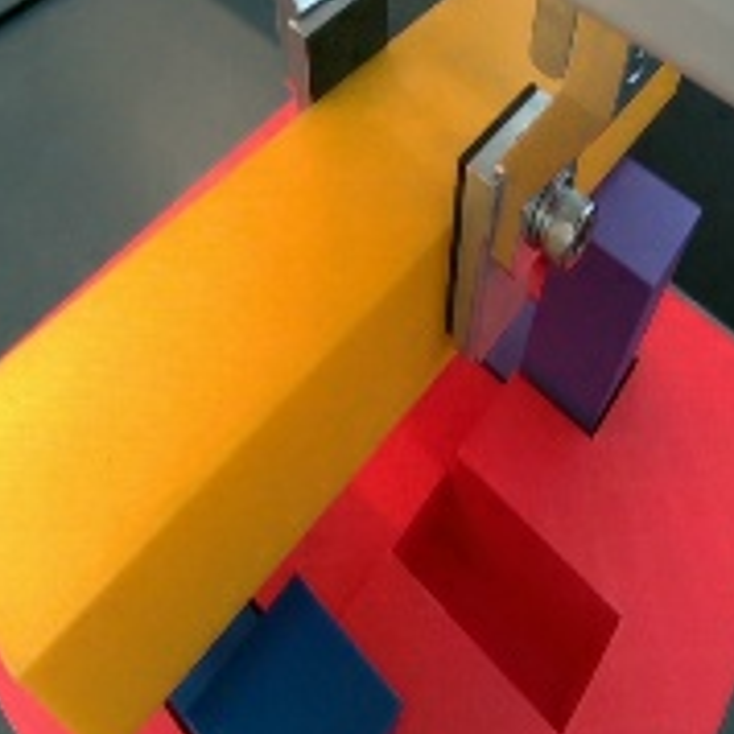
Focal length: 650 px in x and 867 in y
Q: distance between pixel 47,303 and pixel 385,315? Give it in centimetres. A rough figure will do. 24 cm
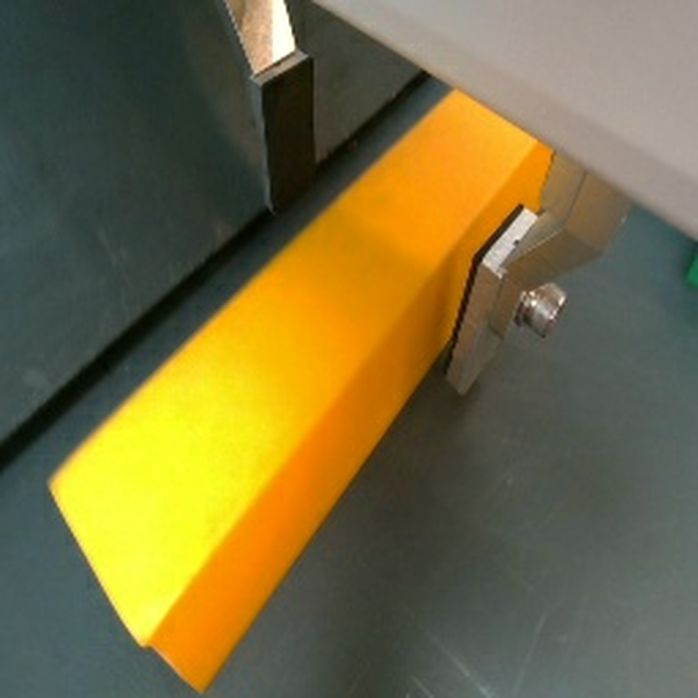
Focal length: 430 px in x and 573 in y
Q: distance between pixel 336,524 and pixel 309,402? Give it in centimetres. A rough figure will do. 4 cm
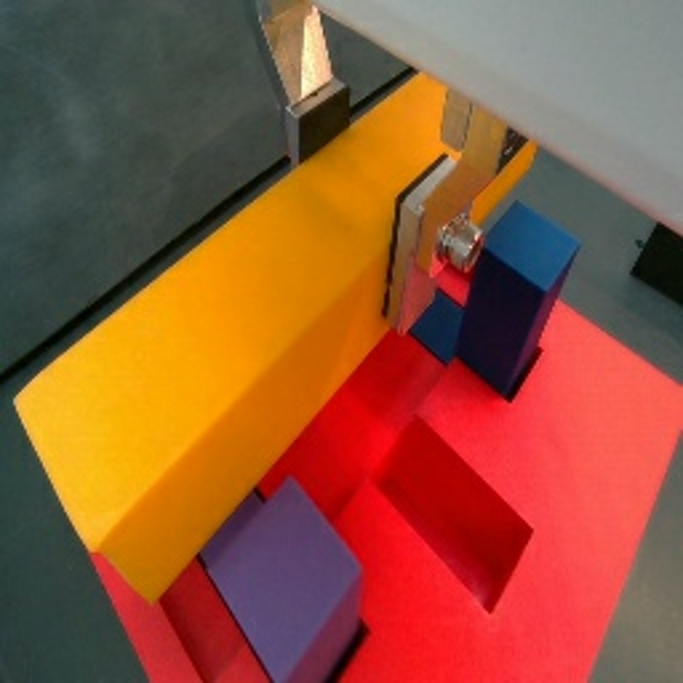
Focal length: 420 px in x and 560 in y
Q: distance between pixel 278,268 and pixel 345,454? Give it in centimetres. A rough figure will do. 11 cm
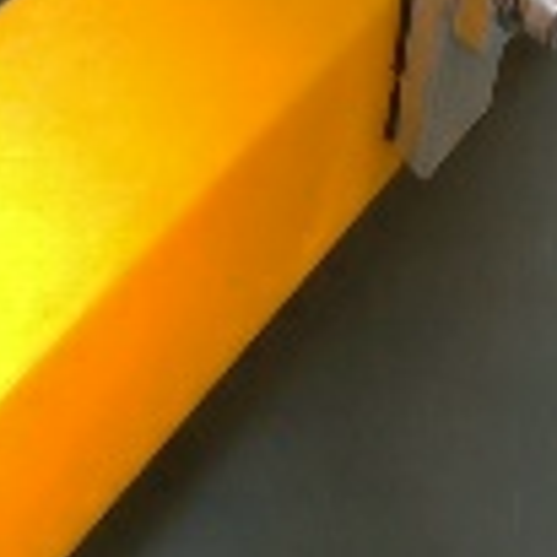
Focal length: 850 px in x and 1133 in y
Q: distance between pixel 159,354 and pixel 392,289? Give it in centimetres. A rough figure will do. 7 cm
